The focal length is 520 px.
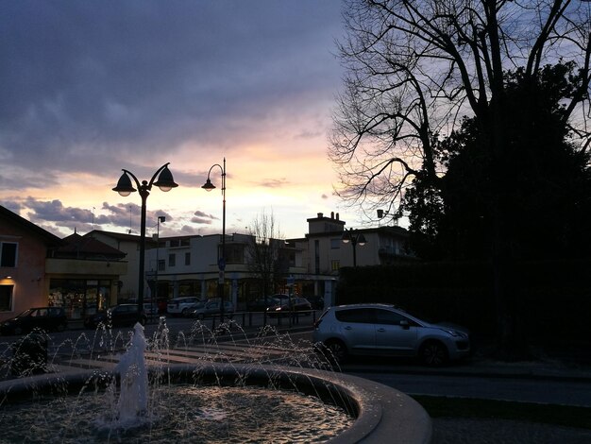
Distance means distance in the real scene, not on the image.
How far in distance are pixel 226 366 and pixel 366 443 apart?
533 cm

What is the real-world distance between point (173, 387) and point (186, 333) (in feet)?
63.3

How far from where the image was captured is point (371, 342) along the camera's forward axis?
49.4ft

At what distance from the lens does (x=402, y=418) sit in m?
5.69

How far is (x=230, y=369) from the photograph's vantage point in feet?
31.4

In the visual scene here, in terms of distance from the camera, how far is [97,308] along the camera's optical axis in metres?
43.4

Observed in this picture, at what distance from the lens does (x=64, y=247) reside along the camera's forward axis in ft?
176

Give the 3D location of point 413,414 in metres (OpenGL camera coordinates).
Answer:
(1.32, -2.16, -5.88)

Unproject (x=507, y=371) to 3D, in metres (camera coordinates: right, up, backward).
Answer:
(5.56, -3.92, -13.70)

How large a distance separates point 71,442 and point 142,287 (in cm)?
945

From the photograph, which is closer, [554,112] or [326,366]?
[326,366]

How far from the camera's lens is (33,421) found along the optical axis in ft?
23.6

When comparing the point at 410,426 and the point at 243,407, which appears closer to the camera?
the point at 410,426

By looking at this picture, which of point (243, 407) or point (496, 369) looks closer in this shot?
point (243, 407)

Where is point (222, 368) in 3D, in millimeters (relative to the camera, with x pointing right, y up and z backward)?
(-1340, -2689, -9570)

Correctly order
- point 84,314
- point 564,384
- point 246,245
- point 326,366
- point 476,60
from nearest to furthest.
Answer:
point 564,384 → point 326,366 → point 476,60 → point 84,314 → point 246,245

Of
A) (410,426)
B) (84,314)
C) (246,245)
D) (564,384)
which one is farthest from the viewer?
(246,245)

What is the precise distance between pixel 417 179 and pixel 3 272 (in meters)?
31.2

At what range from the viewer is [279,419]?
23.3 ft

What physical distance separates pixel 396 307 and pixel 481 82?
8.21m

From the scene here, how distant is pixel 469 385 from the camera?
12.0 metres

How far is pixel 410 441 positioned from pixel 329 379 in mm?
3556

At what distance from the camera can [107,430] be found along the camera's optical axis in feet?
21.5
